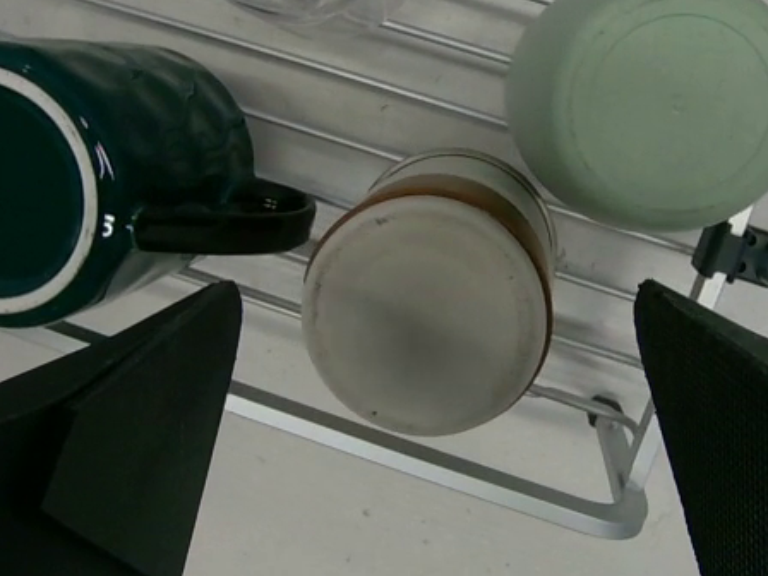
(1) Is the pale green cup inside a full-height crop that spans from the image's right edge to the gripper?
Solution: yes
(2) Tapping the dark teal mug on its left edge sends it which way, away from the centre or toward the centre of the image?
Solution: toward the centre
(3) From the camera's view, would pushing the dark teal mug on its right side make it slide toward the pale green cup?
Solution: no
